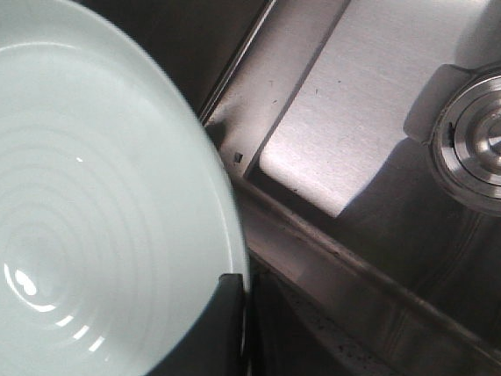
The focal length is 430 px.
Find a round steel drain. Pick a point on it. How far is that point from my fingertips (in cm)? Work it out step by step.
Where the fingertips would meet: at (249, 304), depth ≈ 12.0 cm
Round steel drain: at (481, 145), depth ≈ 38.4 cm
Forward = object depth - fingertip depth = 38.4 - 12.0 = 26.4 cm
Right of the fingertips ≈ 20.4 cm
Down from the fingertips ≈ -7.5 cm
Distance = √(forward² + right² + down²) = √(26.4² + 20.4² + (-7.5)²) = 34.2 cm
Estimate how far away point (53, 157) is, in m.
0.149
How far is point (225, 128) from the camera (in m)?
0.490
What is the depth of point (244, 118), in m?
0.482
